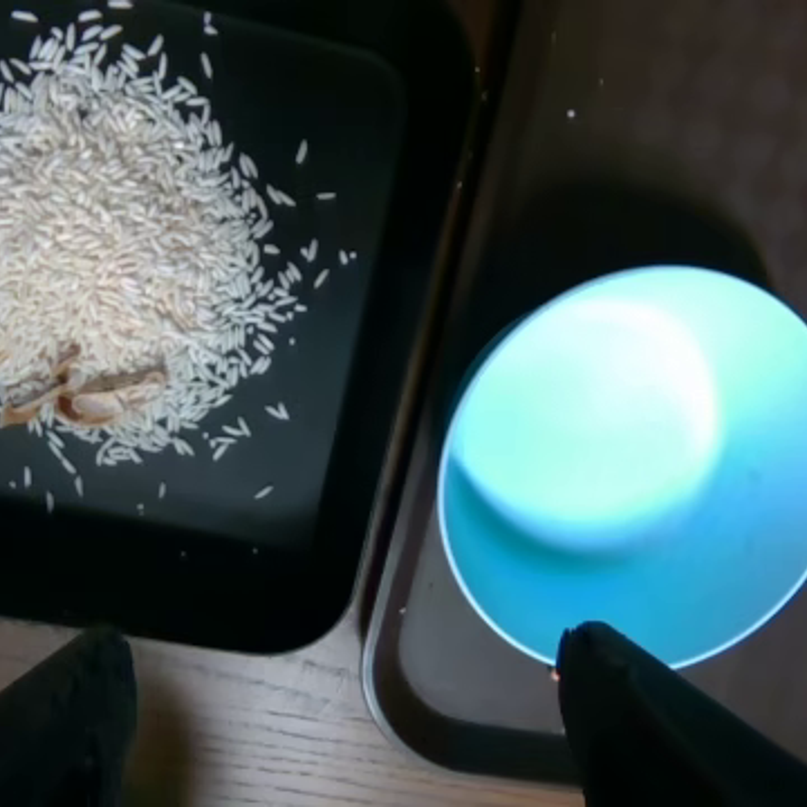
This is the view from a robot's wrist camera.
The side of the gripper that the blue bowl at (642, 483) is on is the right.
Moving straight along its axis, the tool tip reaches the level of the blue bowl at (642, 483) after 144 millimeters.
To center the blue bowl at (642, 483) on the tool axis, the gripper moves 105 millimeters right and 63 millimeters down.
